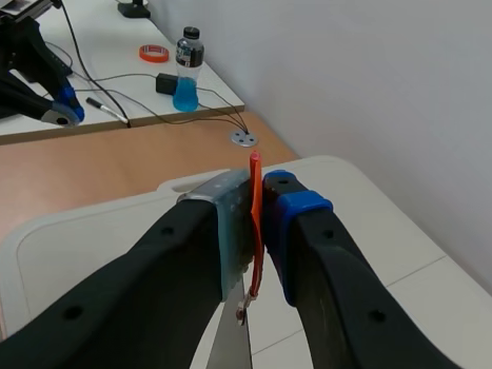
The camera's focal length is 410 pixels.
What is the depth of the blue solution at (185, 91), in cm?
108.1
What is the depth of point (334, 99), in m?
0.934
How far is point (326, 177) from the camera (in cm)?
70.0
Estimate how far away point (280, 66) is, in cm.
106.2
